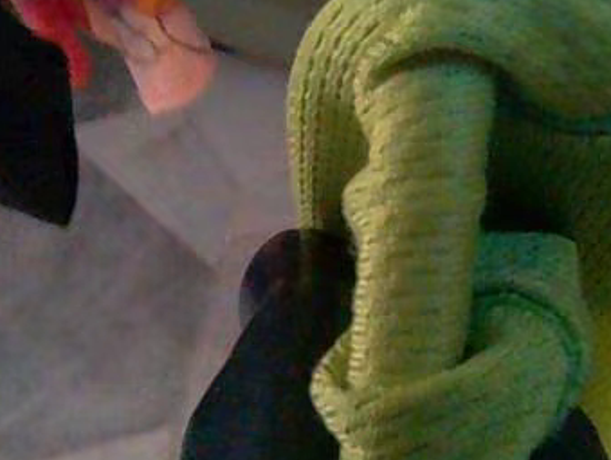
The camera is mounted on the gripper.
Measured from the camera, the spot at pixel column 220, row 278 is 83.9 centimeters away.
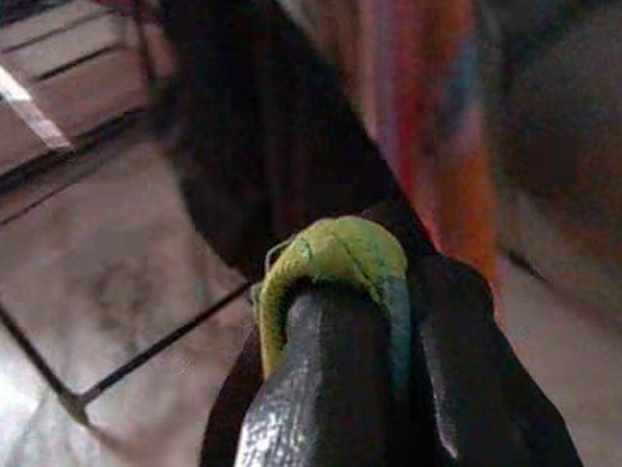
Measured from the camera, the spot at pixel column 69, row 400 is 89.6 centimeters away.
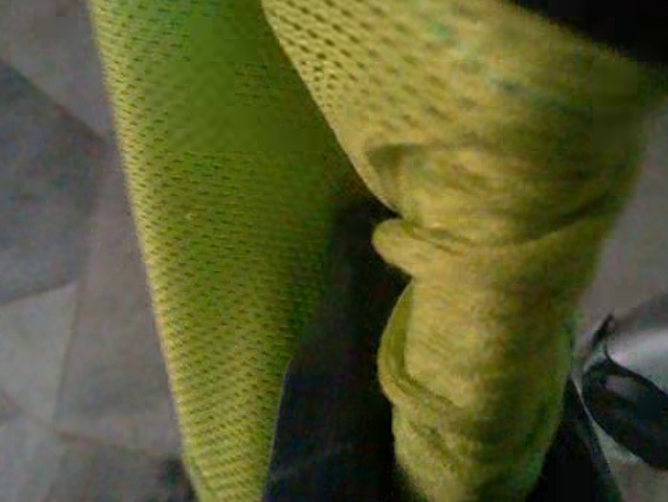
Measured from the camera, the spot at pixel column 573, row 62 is 5.4 centimeters away.
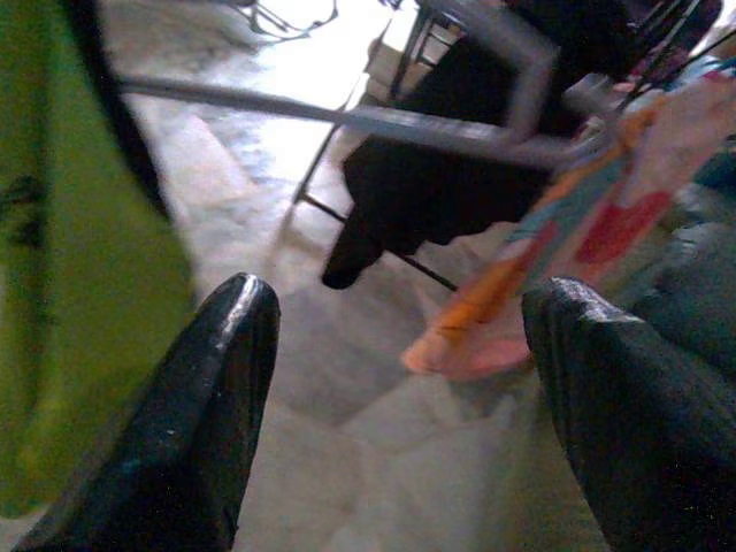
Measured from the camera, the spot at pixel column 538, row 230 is 50.5 centimeters away.
